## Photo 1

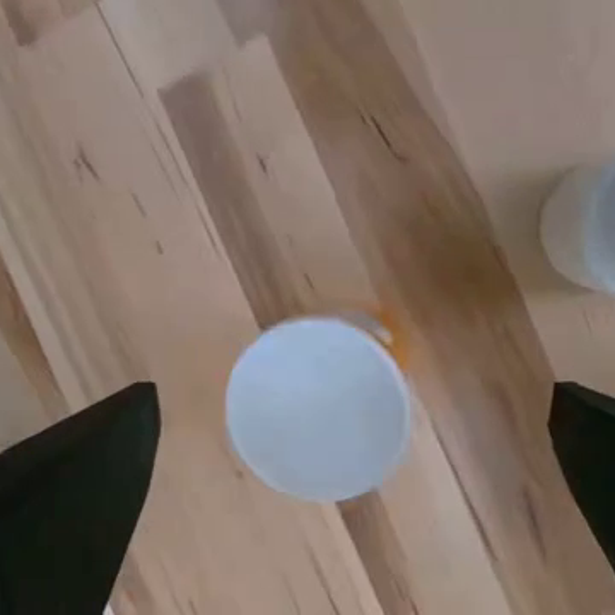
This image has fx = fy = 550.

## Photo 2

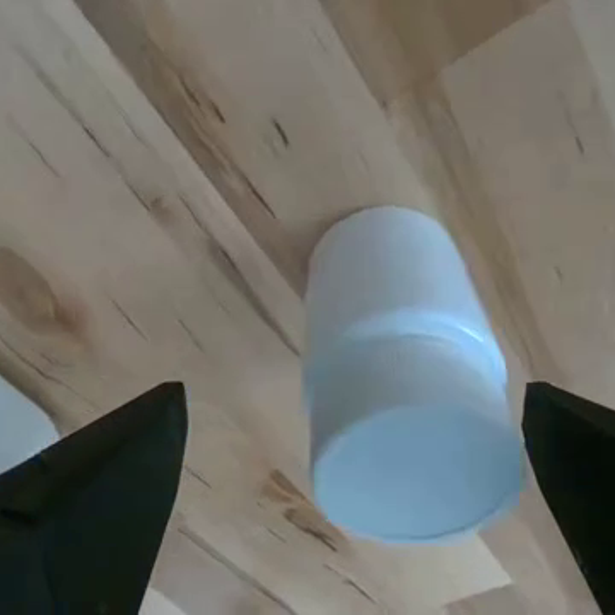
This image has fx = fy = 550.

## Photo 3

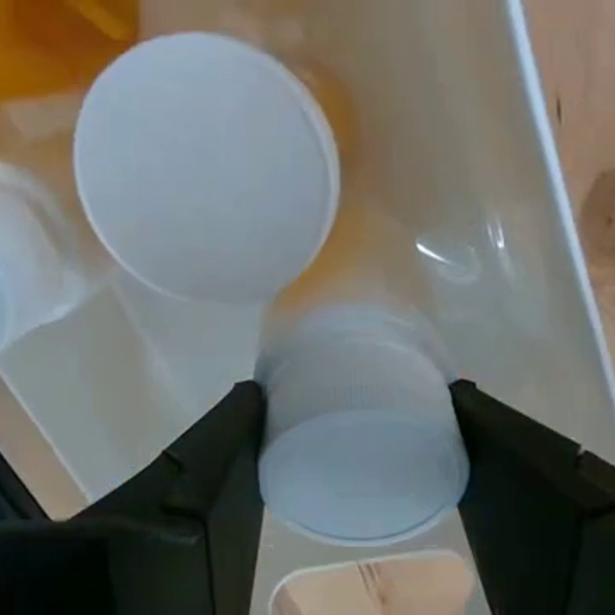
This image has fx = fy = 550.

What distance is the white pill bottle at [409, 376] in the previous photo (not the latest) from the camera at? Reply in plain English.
The white pill bottle at [409, 376] in the previous photo (not the latest) appears at a camera distance of 88 mm.
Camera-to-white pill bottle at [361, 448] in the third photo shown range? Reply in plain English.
The camera's distance to the white pill bottle at [361, 448] in the third photo shown comes out to 86 mm.
